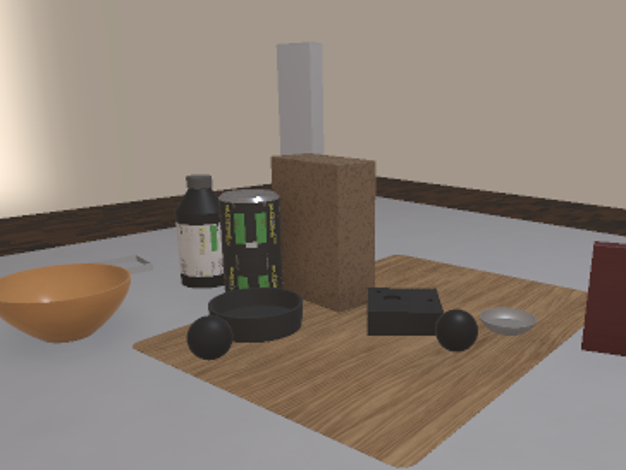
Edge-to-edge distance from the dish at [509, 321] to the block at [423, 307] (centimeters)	4.0 cm
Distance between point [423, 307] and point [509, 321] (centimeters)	9.8 cm
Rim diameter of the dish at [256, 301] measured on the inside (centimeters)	9.0 cm
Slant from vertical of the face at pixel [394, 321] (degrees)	2 degrees
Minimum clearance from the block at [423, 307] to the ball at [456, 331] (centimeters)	1.5 cm
